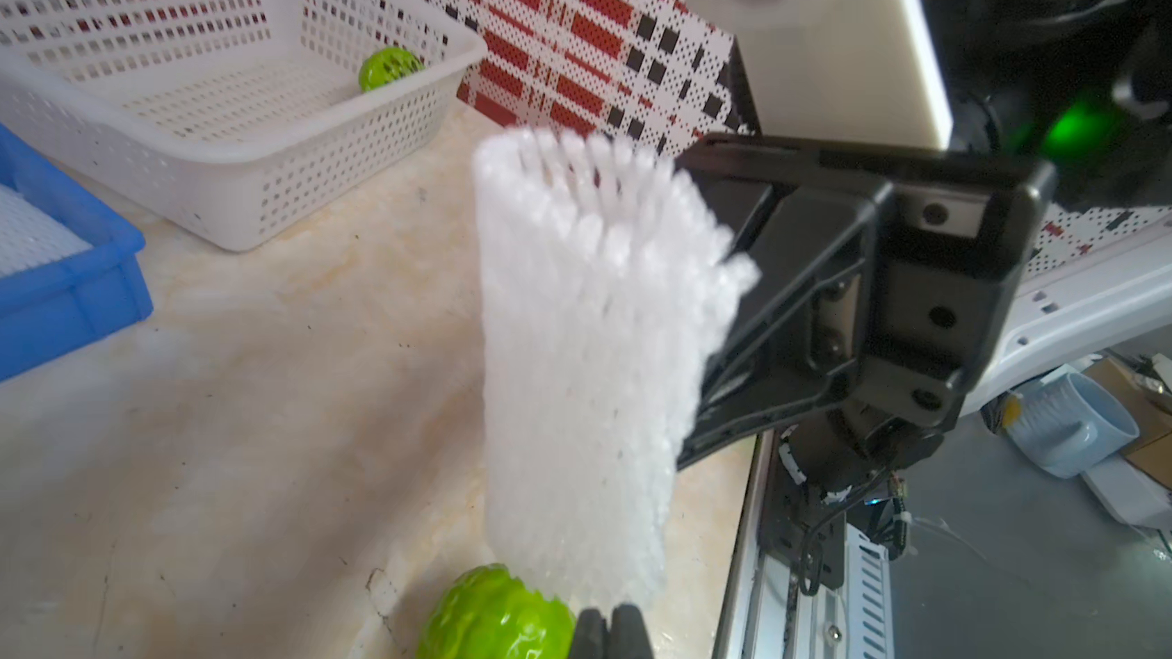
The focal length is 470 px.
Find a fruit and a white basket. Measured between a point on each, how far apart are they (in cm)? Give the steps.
Fruit: at (392, 62), depth ≈ 46.0 cm
White basket: at (169, 73), depth ≈ 42.6 cm
Offset across the image ≈ 19.0 cm
Depth offset = 46.0 - 42.6 = 3.4 cm
Total distance = sqrt(offset across the image^2 + depth offset^2) = sqrt(19.0^2 + 3.4^2) = 19.3 cm
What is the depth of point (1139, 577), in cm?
52.3
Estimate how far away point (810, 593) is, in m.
0.35
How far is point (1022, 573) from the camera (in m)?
0.45
